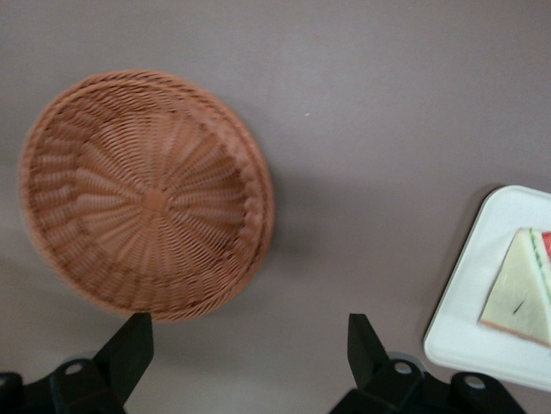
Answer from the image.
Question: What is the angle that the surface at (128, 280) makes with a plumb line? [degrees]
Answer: 34

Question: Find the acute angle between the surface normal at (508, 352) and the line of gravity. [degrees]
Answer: 1

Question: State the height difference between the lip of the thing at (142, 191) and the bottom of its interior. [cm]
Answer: 4.1

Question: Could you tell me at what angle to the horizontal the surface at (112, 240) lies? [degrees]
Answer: 3

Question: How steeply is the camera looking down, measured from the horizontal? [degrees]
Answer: 76

